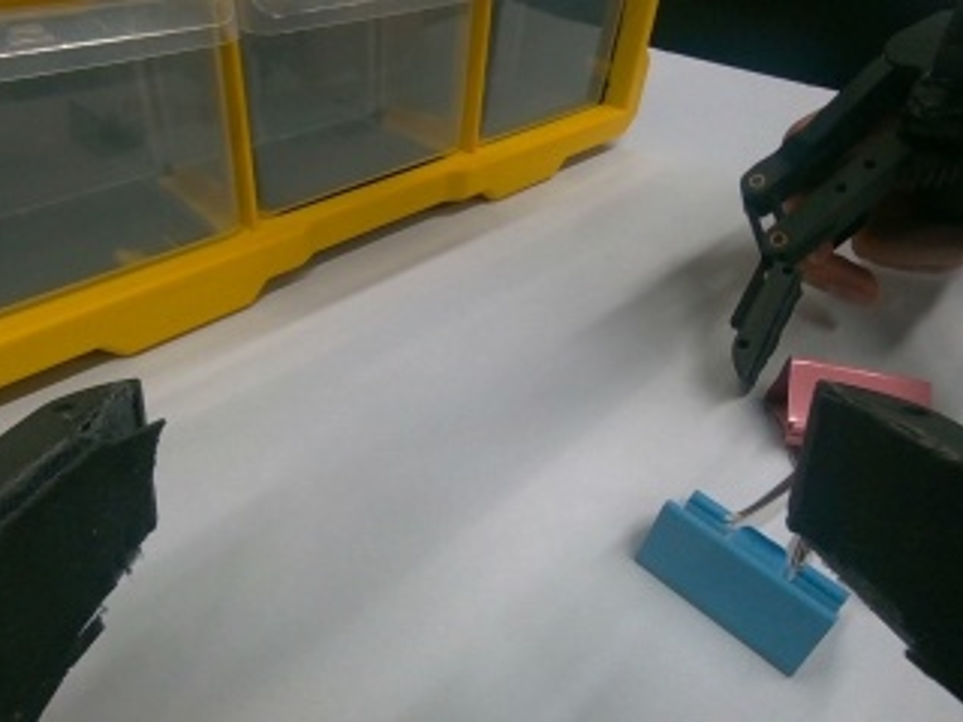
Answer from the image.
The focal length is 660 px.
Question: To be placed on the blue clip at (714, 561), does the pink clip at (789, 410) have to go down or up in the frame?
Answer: down

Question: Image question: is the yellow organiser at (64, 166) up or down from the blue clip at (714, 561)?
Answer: up

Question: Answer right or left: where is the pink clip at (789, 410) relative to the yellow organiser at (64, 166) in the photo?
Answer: right

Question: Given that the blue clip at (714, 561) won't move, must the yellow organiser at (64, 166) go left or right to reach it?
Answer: right

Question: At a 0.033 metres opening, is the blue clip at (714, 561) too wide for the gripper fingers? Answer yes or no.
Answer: no

